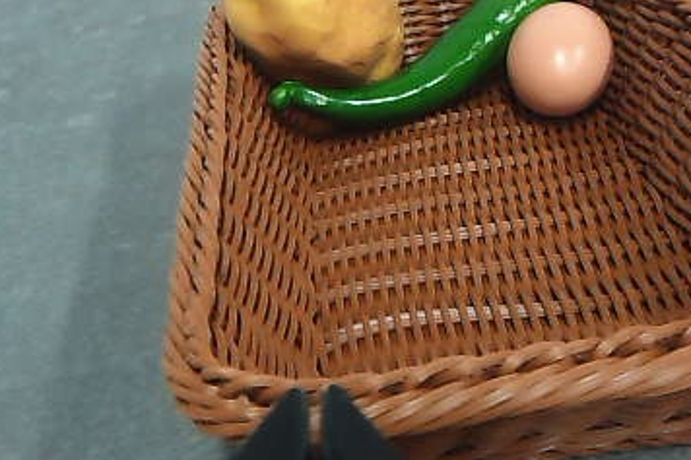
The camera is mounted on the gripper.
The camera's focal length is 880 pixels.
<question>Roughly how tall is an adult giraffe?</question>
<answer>An adult giraffe is usually about 4.5 to 5.5 metres tall.</answer>
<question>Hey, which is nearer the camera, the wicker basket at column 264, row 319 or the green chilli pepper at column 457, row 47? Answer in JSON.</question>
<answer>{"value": "wicker basket"}</answer>
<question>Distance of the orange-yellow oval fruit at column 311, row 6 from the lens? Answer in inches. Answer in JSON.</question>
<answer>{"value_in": 14}</answer>
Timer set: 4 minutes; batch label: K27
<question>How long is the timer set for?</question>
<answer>The timer is set for 4 minutes.</answer>
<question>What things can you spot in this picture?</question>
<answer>There is a brown wicker basket holding a green pepper, an egg and a lumpy yellow item, with two dark gripper tips at the bottom.</answer>
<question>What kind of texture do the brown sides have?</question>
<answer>A woven, criss-cross texture</answer>
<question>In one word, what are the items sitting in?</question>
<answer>Basket</answer>
